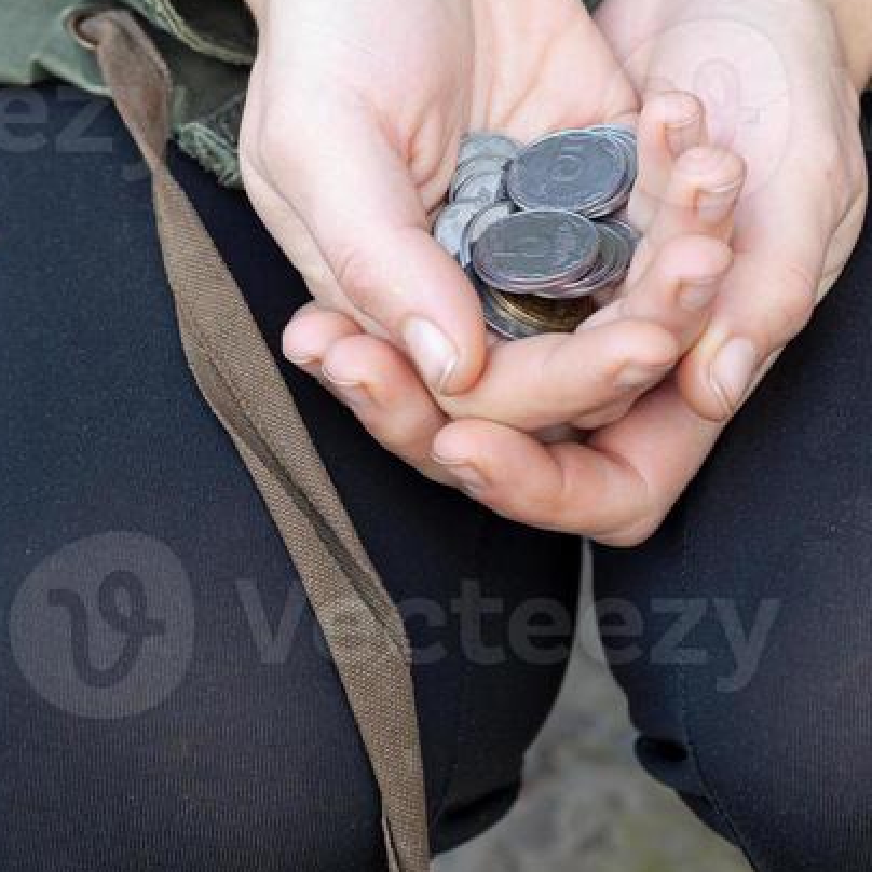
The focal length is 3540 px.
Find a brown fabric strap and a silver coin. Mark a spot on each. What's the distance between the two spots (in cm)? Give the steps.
Brown fabric strap: at (298, 521), depth ≈ 56.6 cm
Silver coin: at (536, 251), depth ≈ 55.7 cm
Gap in the image plane ≈ 5.8 cm
Depth gap = 56.6 − 55.7 = 0.9 cm
Distance = √(gap in the image plane² + depth gap²) = √(5.8² + 0.9²) = 5.9 cm
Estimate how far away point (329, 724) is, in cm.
56.7
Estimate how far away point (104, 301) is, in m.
0.592
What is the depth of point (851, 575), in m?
0.566
